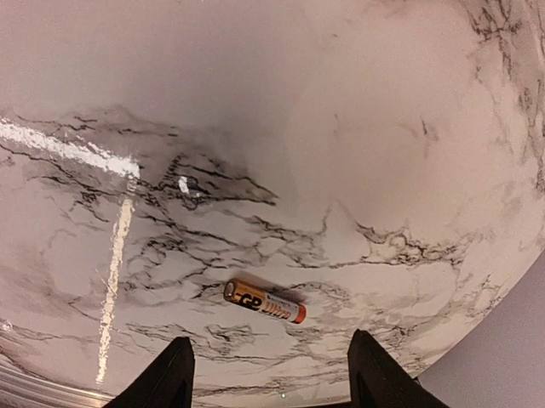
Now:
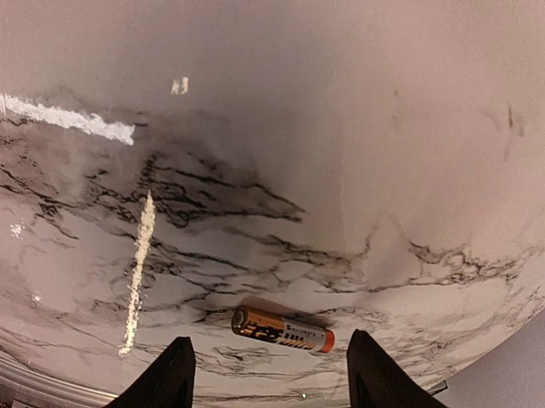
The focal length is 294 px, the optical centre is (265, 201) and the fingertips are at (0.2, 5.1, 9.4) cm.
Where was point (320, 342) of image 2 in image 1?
[294, 313]
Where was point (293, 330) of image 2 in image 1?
[272, 299]
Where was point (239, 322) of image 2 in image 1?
[230, 291]
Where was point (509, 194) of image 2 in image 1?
[435, 186]
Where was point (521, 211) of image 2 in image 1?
[449, 200]
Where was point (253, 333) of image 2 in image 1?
[242, 299]
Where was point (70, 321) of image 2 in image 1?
[81, 306]
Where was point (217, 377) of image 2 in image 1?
[206, 363]
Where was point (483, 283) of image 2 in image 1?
[429, 266]
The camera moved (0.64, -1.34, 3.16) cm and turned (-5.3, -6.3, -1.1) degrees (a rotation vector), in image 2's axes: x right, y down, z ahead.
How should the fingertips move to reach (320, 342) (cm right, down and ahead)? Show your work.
Match in image 1: (294, 313)
Lens distortion: too large to triangulate
Depth: about 10.3 cm
Right of the camera: about 2.1 cm
Down from the camera: about 5.4 cm
From the fingertips = (right, down, depth) - fingertips = (2.1, 5.4, 10.3) - (0.2, 5.1, 9.4) = (1.9, 0.3, 0.9) cm
Is that point where the fingertips would close? maybe
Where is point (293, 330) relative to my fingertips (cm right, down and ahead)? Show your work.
Match in image 1: (272, 299)
Lens distortion: small
Corrected for the turn = (272, 299) rotated by (5.3, 6.3, 1.1) degrees = (302, 271)
Disparity in y = 271 - 330 = -59 px
Pixels from centre = 271 - 201 = 70 px
Depth = (focal length * move down - pixels from centre * move ahead) / disparity = (294 * (-1.34) - 70 * 3.16) / (-59) = (-393.96 - 221.2) / (-59) = -615.16 / (-59) = 10.4 cm
Right of the camera: about 1.0 cm
Down from the camera: about 4.9 cm
From the fingertips = (right, down, depth) - fingertips = (1.0, 4.9, 10.4) - (0.2, 5.1, 9.4) = (0.8, -0.2, 1.0) cm
Is that point where the fingertips would close? maybe
